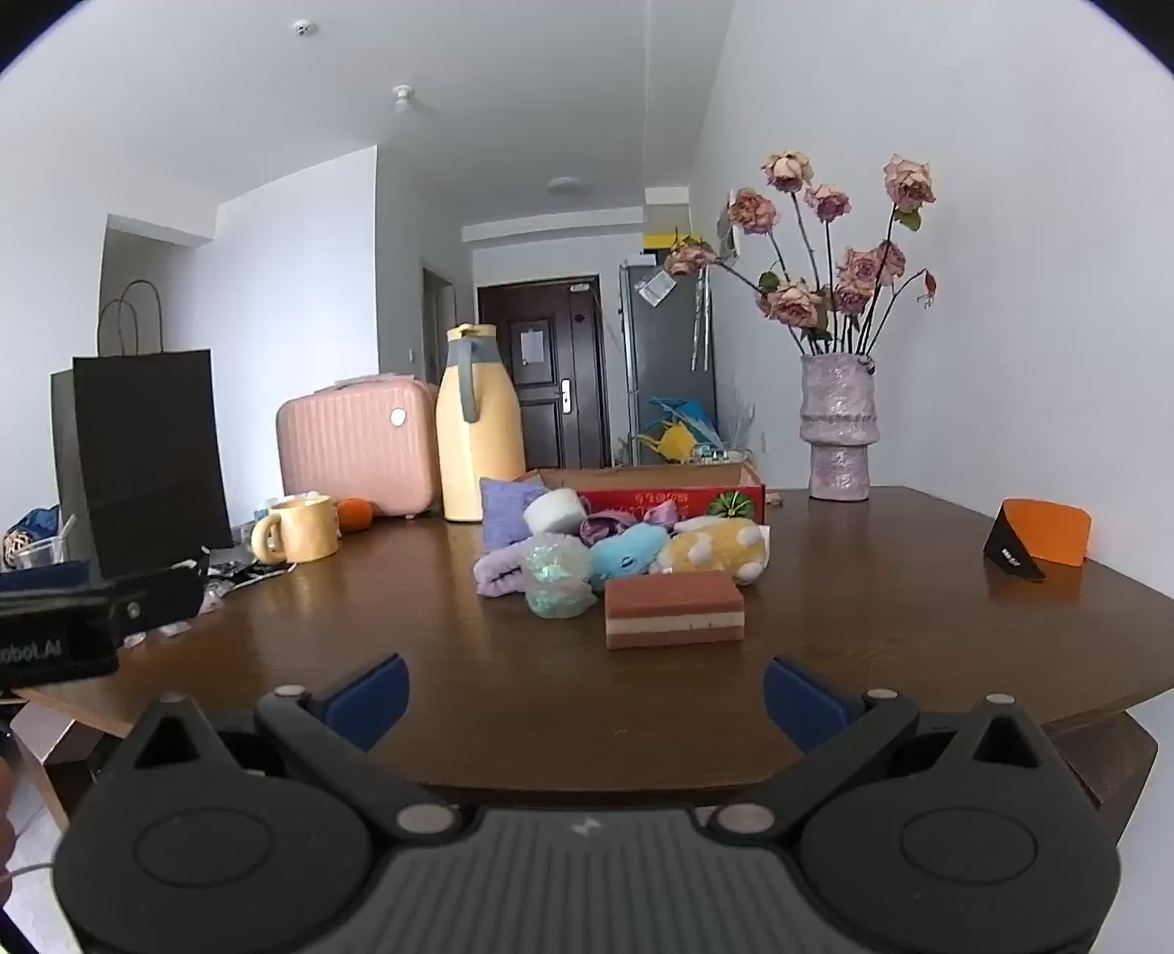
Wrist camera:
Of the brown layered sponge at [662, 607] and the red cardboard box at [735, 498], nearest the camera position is the brown layered sponge.
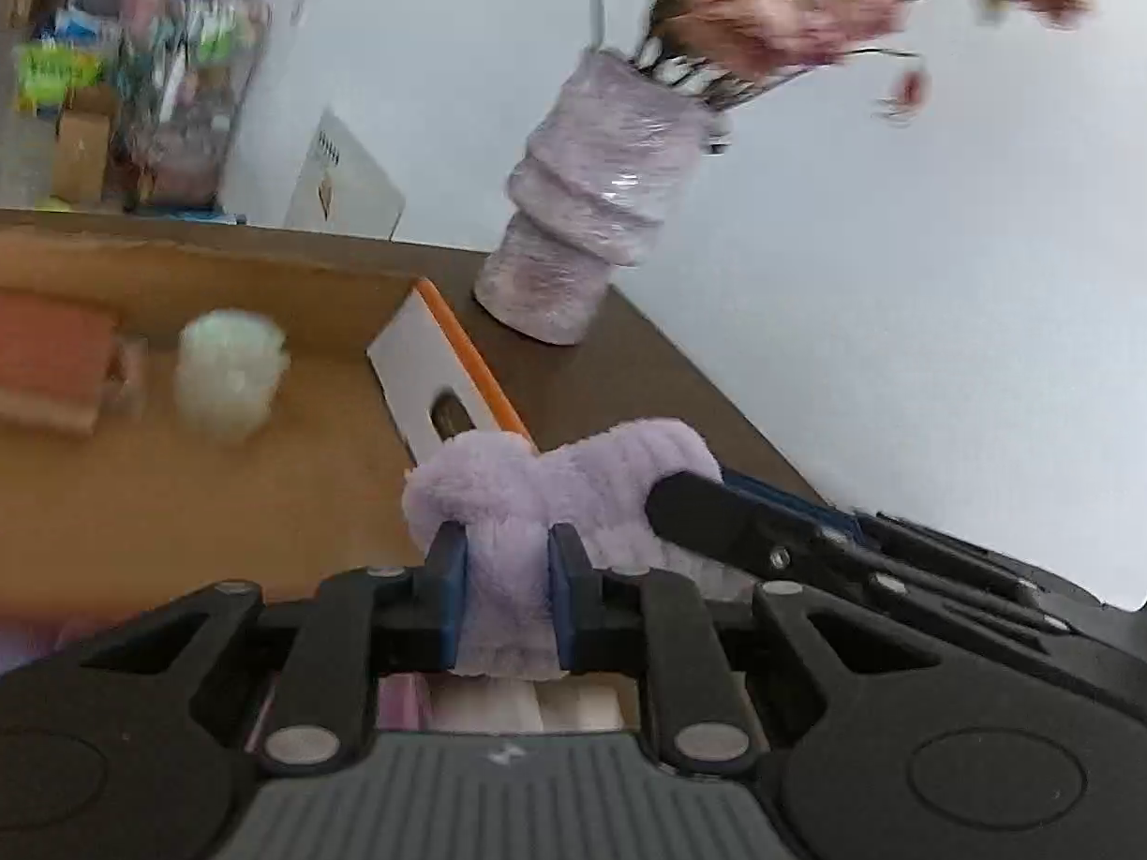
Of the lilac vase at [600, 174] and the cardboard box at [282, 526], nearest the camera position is the cardboard box.
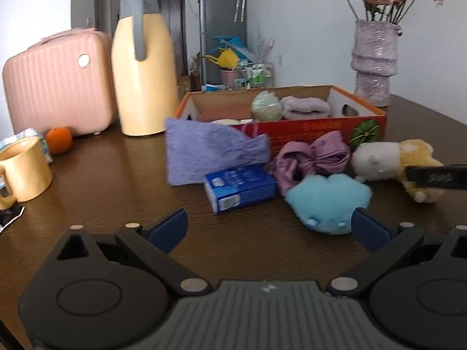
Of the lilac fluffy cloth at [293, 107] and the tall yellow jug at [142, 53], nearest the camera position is the tall yellow jug.
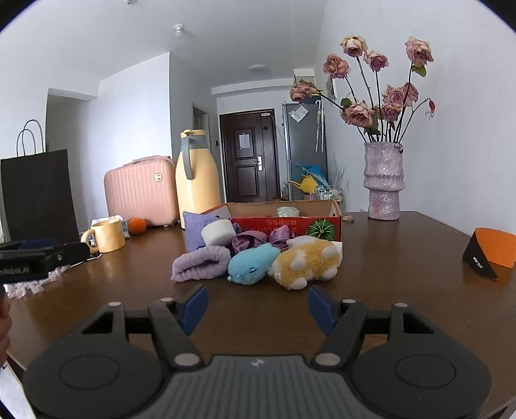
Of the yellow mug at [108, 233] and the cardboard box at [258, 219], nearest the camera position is the cardboard box.
